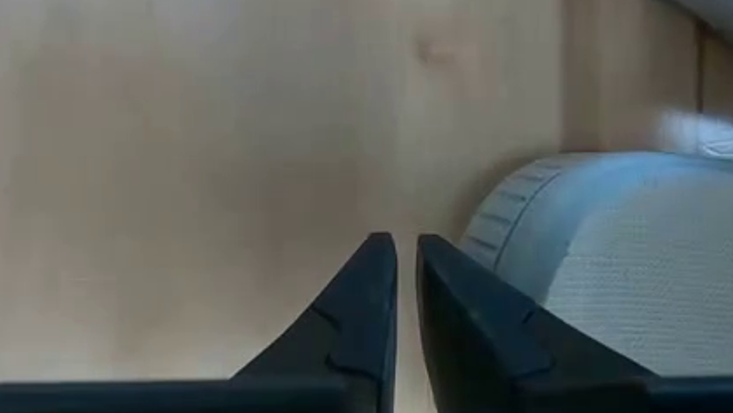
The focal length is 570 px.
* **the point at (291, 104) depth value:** 11.0 cm
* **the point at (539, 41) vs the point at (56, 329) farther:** the point at (539, 41)
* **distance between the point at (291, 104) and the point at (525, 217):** 5.1 cm
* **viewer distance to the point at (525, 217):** 11.2 cm
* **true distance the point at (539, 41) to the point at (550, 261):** 5.3 cm
